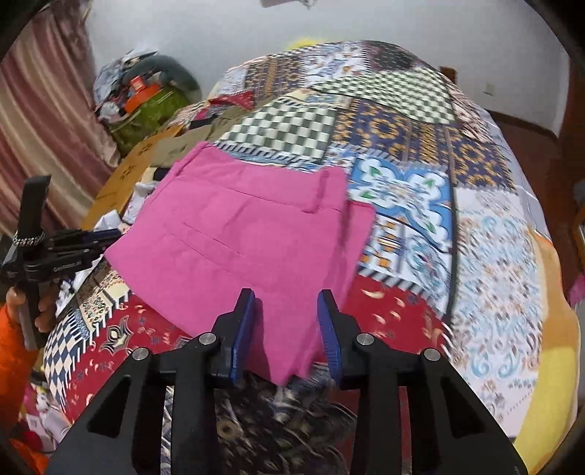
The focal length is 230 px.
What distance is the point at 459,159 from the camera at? 23.5 centimeters.
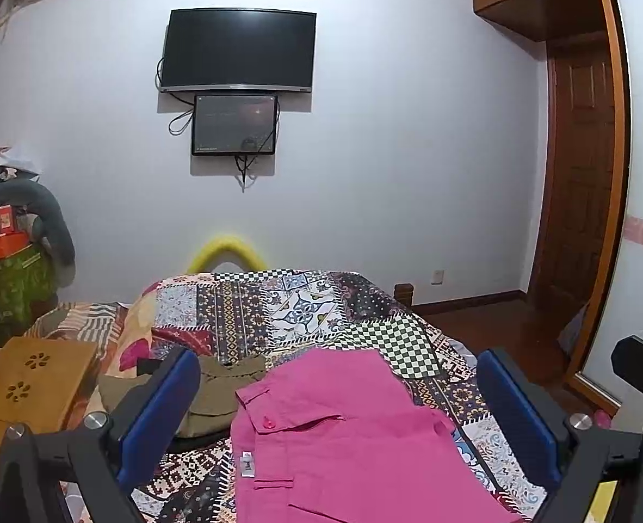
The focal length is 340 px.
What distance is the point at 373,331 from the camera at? 79.4 centimeters.
